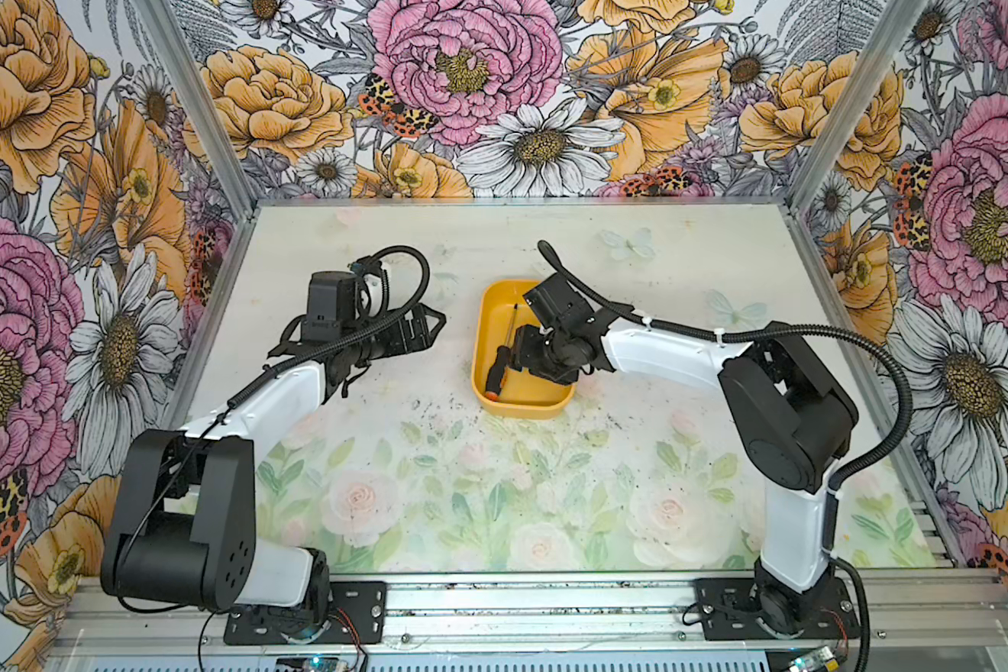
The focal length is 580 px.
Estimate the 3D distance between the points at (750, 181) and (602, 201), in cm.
31.7
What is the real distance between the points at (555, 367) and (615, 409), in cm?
18.4
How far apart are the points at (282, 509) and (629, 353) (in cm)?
55.6
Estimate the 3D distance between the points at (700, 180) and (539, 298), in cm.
64.4
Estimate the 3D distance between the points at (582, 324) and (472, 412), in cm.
31.4
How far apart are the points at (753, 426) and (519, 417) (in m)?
0.460
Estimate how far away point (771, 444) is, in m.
0.516
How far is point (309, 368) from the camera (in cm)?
62.4
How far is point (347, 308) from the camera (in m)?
0.733
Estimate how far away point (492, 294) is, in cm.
101.4
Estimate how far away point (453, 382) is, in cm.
97.4
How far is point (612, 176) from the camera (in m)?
1.240
